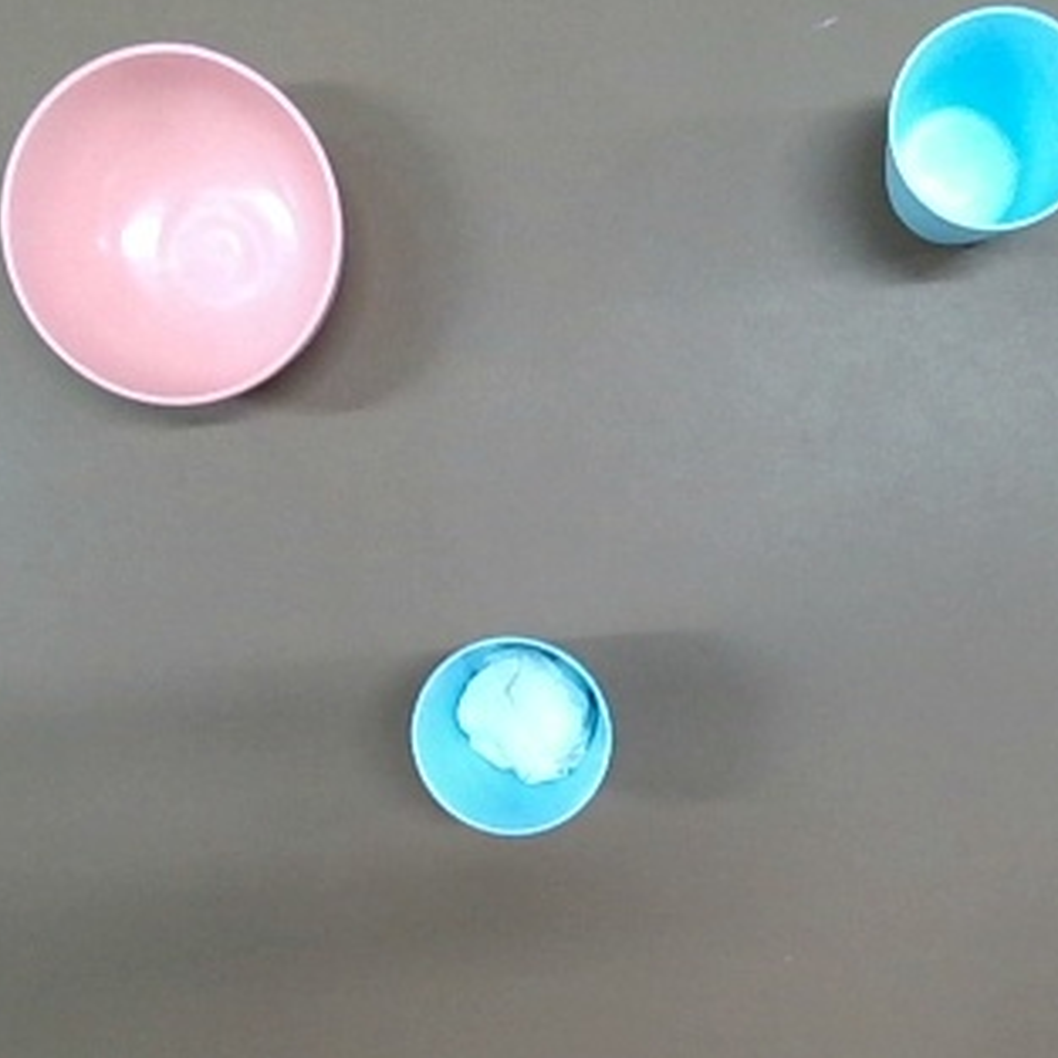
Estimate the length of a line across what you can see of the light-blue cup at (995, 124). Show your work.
Real size ≈ 9.1 cm
Edge pixels: (995, 8), (995, 234)
Apparent size = 234 - 8 = 226 px
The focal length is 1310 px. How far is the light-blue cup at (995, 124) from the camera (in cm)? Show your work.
Distance = focal length · real size / apparent size = 1310 · 9.1 / 226 = 52.7 cm
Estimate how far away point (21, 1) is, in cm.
54.4
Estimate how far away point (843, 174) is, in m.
0.542
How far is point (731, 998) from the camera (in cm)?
59.7
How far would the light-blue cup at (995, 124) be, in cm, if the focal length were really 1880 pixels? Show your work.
Distance = focal length · real size / apparent size = 1880 · 9.1 / 226 = 75.7 cm
